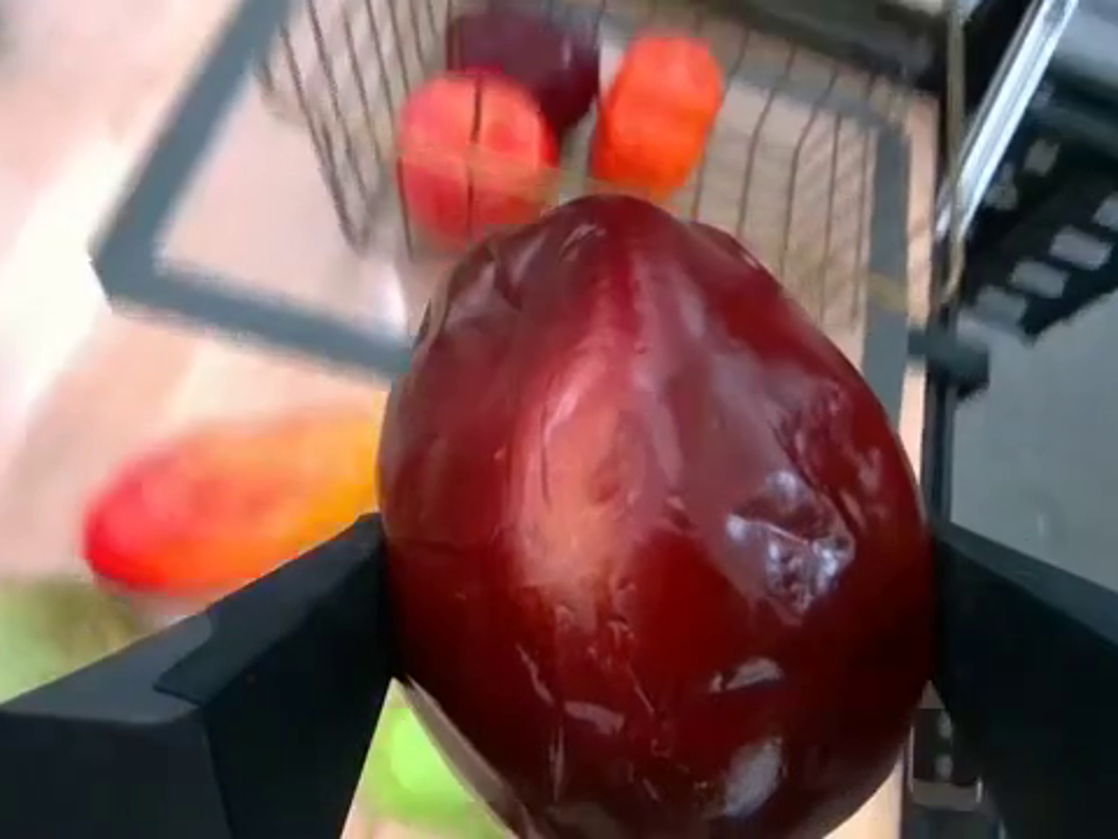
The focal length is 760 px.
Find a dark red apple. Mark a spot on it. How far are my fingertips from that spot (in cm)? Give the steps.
Where the fingertips would meet: pixel (653, 558), depth ≈ 11.0 cm
Dark red apple: pixel (657, 534), depth ≈ 7.5 cm
Forward = object depth - fingertip depth = 7.5 - 11.0 = -3.5 cm
Right of the fingertips ≈ -0.3 cm
Down from the fingertips ≈ -0.8 cm
Straight-line distance = √(forward² + right² + down²) = √((-3.5)² + (-0.3)² + (-0.8)²) = 3.6 cm
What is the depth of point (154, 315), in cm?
35.1
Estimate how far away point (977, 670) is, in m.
0.09
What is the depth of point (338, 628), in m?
0.08
